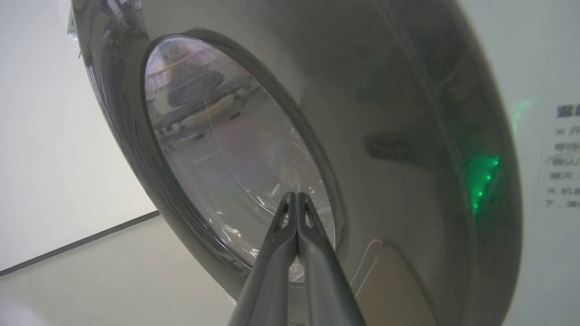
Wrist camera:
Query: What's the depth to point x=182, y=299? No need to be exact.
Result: 69 cm.
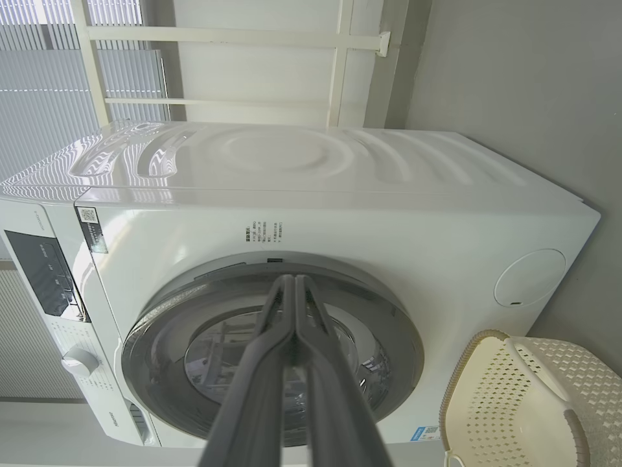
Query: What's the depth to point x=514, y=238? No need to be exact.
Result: 41 cm.
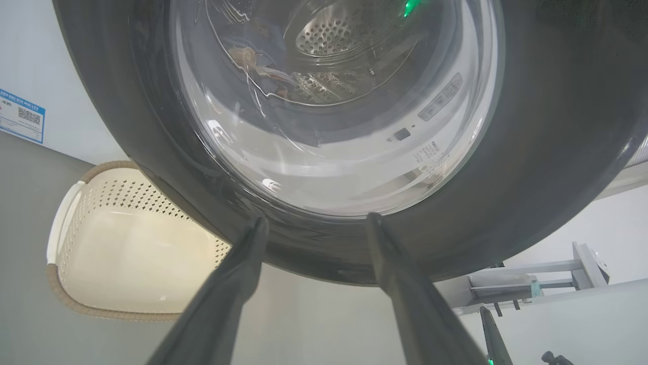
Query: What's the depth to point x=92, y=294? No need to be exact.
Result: 37 cm.
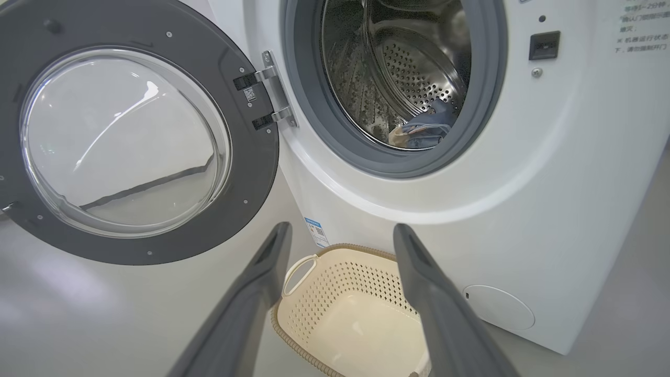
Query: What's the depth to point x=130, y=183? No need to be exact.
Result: 39 cm.
